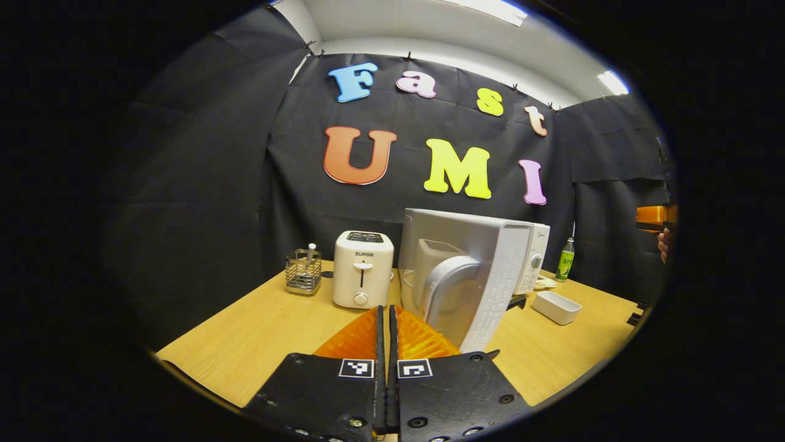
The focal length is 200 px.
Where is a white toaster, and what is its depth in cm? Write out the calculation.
Pixel: (363, 247)
Opposite edges: (334, 267), (391, 272)
Size in pixels = √((391 − 334)² + (272 − 267)²) = 57 px
Physical size ≈ 11.2 cm
Distance from the camera = focal length × physical size ÷ size in pixels = 200 × 11.2 ÷ 57 = 39.3 cm
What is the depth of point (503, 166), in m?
0.856
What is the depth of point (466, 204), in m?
0.850
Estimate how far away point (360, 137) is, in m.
0.767
